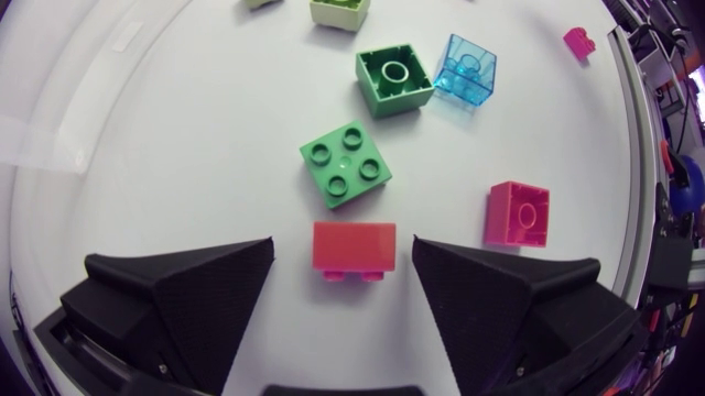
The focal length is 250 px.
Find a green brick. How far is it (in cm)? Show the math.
Location: (346, 165)
Endpoints: (314, 179), (376, 148)
Size in the image = √((376 − 314)² + (179 − 148)²) = 69 px
True size ≈ 3.1 cm
Depth = focal length × true size / size in the image = 250 × 3.1 / 69 = 11.2 cm
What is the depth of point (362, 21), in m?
0.143
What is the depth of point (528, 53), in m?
0.144
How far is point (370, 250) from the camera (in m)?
0.092
